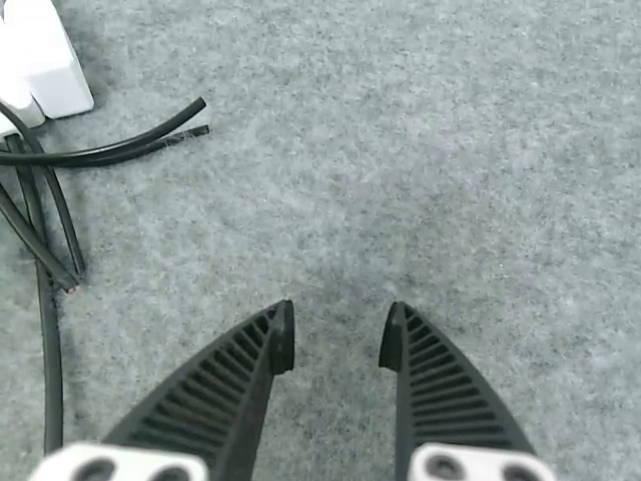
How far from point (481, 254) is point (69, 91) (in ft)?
0.603

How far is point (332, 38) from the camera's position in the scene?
0.767ft

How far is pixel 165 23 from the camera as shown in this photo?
22.8 cm

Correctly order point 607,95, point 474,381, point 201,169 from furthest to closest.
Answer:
point 607,95 > point 201,169 > point 474,381

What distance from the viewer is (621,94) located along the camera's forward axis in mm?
237

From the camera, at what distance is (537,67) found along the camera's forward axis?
0.239 metres

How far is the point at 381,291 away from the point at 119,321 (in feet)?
0.332

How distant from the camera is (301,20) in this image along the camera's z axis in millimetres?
237

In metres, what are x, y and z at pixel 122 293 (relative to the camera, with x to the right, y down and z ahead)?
(-0.074, 0.022, 0.175)

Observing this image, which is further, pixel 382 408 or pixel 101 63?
pixel 101 63

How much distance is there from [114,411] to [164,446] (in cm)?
9.4

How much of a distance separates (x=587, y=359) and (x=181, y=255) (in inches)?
6.52

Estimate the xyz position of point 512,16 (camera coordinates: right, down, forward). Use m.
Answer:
(0.109, -0.121, 0.252)

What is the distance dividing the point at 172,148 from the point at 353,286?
0.326 feet

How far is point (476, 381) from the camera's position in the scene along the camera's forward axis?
0.101 m

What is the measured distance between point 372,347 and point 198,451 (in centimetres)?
10.3

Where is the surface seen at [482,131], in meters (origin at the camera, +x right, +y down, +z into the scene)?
(0.080, -0.050, 0.220)

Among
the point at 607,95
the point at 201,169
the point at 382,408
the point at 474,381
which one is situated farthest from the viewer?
the point at 607,95

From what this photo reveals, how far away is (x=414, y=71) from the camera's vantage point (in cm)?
23.0

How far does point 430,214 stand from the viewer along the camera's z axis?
19.9cm

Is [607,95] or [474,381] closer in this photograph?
[474,381]

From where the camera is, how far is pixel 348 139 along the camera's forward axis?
8.32 inches

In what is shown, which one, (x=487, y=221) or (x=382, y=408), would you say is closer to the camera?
(x=382, y=408)
